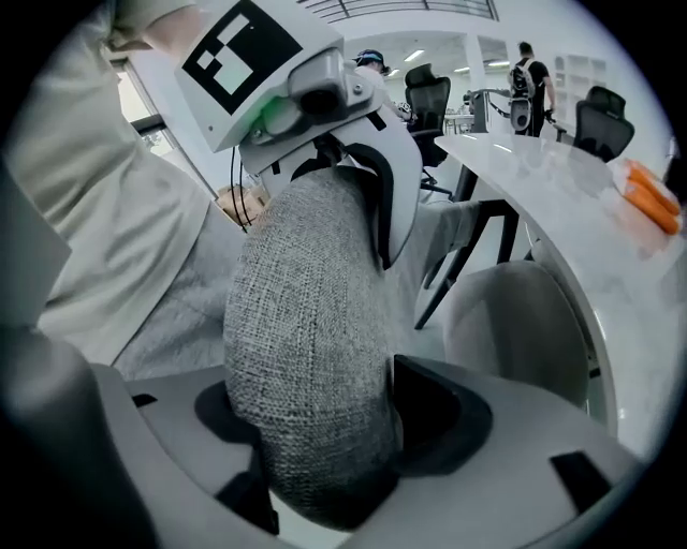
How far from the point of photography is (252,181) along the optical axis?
2.604 metres

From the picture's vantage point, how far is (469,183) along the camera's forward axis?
1.025ft

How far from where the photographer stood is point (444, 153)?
0.968 metres

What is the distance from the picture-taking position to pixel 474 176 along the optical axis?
0.289 meters
